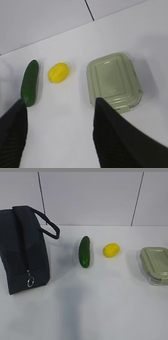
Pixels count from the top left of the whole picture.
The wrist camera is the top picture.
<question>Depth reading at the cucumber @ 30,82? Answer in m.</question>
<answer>0.548</answer>
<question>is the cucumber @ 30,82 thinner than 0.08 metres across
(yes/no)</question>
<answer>Yes</answer>
